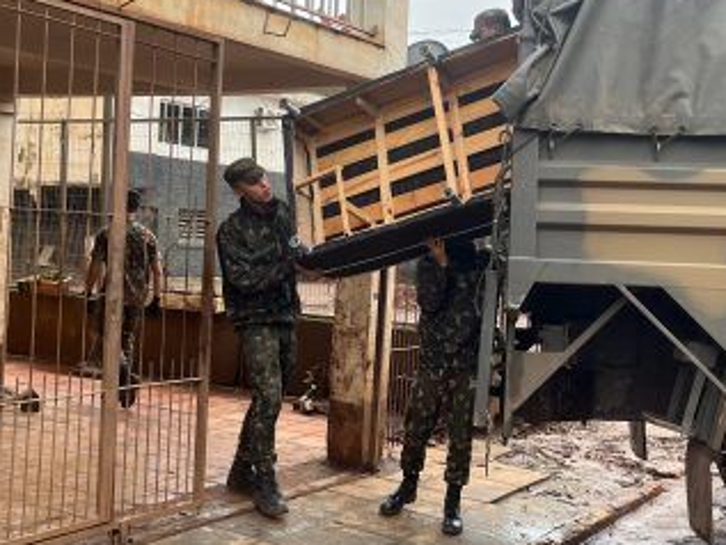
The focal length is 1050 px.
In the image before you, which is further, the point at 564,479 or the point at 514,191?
the point at 564,479

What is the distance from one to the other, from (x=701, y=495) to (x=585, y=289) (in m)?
1.04

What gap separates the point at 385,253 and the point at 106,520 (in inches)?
72.2

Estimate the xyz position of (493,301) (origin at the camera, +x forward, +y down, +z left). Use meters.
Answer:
(4.17, 0.11, -0.53)

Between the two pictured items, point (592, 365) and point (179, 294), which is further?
point (179, 294)

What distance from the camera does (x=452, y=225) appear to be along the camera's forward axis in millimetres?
4949

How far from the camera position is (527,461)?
754 centimetres

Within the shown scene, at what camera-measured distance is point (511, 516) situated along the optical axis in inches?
238

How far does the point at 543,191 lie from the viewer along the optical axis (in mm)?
4006

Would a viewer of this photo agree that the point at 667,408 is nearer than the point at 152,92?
Yes

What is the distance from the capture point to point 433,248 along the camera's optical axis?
5210 mm

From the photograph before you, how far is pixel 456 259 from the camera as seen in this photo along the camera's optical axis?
5396mm

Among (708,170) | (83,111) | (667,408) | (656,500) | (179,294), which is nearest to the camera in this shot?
(708,170)

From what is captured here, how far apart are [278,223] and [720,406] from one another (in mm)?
2559

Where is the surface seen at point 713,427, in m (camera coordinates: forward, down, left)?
(4.12, 0.62, -1.41)

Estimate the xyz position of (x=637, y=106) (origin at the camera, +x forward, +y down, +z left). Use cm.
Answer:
(397, -64, -106)

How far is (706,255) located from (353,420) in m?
3.36

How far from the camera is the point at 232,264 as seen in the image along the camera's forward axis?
5.63 meters

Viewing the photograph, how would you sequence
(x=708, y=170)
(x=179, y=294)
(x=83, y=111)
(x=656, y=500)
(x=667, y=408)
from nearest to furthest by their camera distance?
(x=708, y=170), (x=667, y=408), (x=656, y=500), (x=179, y=294), (x=83, y=111)

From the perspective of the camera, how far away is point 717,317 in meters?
3.88

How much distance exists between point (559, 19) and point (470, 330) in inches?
76.9

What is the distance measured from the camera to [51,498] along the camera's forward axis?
18.5 ft

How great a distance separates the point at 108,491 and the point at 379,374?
230cm
